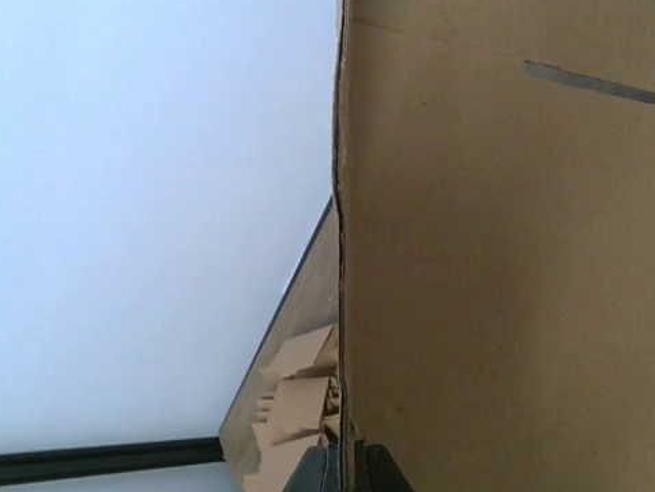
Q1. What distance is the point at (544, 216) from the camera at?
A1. 174 millimetres

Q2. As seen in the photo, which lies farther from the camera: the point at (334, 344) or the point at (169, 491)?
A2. the point at (169, 491)

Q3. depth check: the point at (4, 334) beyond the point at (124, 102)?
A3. yes

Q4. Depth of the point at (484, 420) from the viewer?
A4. 155 millimetres

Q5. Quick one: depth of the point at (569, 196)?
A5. 180 millimetres

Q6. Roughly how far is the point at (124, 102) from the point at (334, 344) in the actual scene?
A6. 278 millimetres

